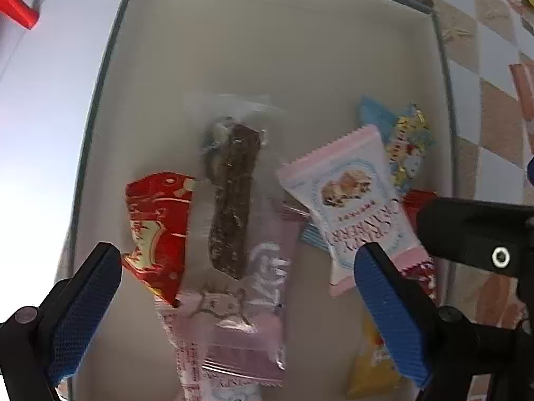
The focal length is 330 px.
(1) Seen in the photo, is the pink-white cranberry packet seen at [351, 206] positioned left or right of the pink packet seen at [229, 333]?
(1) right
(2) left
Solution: 1
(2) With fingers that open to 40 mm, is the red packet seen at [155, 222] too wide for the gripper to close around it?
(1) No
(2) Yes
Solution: 1
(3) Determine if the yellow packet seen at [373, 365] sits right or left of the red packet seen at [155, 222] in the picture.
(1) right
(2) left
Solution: 1
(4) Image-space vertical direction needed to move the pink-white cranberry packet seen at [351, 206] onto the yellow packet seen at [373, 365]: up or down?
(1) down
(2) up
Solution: 1
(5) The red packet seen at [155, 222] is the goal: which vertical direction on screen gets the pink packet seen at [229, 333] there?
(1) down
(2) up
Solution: 2
